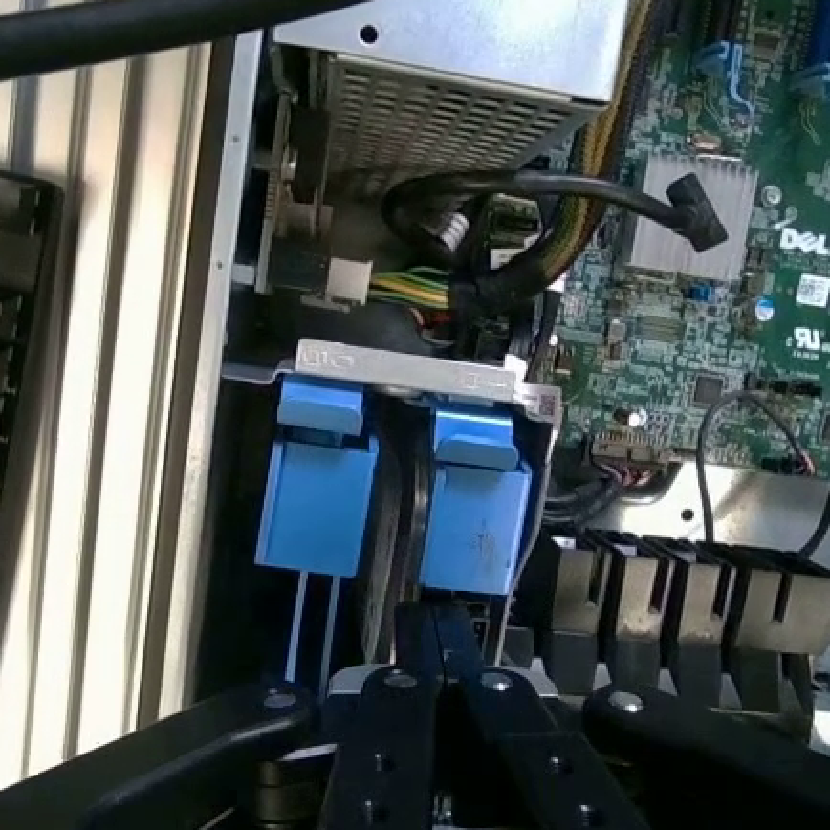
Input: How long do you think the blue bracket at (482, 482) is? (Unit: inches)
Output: 1.5 inches
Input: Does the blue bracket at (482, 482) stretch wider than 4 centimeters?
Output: No
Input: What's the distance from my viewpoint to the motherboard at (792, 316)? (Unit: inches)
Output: 11.9 inches
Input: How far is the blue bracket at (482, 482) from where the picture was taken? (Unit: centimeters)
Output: 15.4 centimeters
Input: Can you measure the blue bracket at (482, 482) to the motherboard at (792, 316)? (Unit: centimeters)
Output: 21.4 centimeters
